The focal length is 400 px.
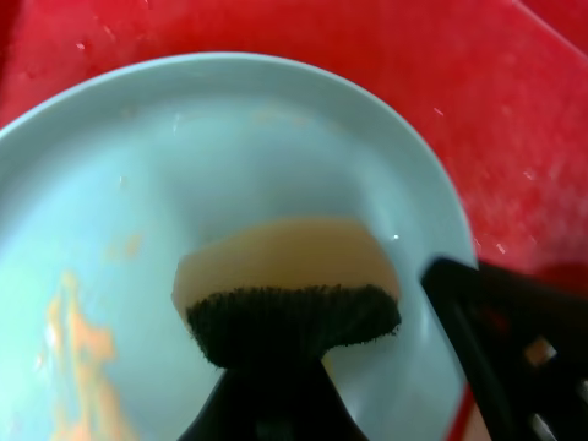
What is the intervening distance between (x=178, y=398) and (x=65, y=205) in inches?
2.85

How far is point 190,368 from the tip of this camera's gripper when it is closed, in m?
0.048

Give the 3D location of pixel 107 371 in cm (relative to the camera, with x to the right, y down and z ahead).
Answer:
(-5.8, 4.7, 12.1)

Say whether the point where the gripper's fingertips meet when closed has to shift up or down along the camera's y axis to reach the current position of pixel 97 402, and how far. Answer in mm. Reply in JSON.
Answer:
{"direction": "down", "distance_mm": 23}

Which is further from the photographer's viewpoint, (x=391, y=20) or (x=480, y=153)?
(x=480, y=153)

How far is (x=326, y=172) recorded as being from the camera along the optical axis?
0.140 meters

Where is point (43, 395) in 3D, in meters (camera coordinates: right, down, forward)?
(-0.075, 0.052, 0.115)

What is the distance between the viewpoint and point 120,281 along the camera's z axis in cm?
11.8

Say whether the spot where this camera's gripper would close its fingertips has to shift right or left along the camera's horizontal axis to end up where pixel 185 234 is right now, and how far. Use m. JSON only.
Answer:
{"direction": "left", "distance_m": 0.029}

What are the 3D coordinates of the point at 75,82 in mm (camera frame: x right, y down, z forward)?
(-60, -38, 106)

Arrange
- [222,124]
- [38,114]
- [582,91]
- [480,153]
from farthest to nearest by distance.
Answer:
[582,91]
[480,153]
[222,124]
[38,114]

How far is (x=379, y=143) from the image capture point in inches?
5.80

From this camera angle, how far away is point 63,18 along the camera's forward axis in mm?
102

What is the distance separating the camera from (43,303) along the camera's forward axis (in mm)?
112

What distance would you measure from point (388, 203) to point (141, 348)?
0.100 m

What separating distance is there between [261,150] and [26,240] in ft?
0.242

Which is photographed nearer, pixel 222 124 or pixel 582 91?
pixel 222 124

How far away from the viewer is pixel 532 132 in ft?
0.622

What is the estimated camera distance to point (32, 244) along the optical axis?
109 mm

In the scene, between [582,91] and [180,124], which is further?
[582,91]

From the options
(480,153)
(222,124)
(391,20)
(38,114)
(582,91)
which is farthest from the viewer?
(582,91)

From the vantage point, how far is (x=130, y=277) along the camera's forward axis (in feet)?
0.390

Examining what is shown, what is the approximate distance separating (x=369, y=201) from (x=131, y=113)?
87 mm

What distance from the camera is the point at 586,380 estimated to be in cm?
11.9

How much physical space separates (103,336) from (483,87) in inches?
6.87

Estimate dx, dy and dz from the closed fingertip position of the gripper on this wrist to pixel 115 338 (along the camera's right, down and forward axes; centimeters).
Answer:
(-5.0, 0.3, 2.5)
